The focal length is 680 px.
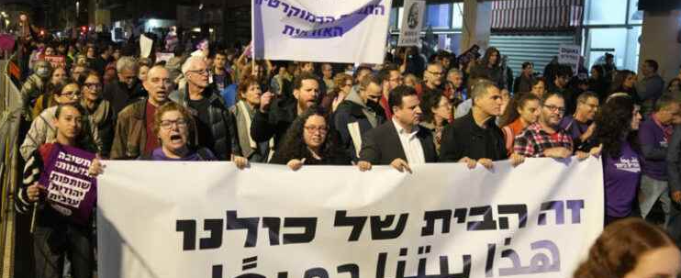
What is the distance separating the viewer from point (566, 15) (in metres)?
17.9

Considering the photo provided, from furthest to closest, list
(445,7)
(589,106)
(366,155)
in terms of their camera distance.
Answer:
(445,7) → (589,106) → (366,155)

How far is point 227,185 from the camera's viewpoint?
13.5 feet

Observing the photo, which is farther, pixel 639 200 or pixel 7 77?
pixel 7 77

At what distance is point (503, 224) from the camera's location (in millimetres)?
4783

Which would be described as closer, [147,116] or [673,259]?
[673,259]

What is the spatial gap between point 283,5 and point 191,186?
284 cm

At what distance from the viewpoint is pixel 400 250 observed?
4.44m

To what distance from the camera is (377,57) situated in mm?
6825

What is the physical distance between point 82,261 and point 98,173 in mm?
883

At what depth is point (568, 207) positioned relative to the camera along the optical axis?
507 centimetres

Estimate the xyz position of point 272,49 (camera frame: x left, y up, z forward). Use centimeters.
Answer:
(64, 84, 641)

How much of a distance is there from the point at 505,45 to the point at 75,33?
58.6 m

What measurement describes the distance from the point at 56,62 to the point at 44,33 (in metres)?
25.3

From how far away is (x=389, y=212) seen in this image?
4440 millimetres

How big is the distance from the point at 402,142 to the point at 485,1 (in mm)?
15435

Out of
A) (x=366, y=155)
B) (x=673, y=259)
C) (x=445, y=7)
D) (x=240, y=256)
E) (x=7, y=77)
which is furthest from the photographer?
(x=445, y=7)

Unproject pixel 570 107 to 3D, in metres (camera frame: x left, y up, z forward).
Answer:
(-4.07, 0.55, 12.14)

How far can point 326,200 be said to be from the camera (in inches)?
170

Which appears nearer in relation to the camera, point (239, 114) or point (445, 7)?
point (239, 114)

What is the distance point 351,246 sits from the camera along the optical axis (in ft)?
14.3

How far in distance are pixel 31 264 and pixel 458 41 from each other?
57.2 feet

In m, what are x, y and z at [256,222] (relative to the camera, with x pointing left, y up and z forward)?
(0.51, -0.51, 4.14)
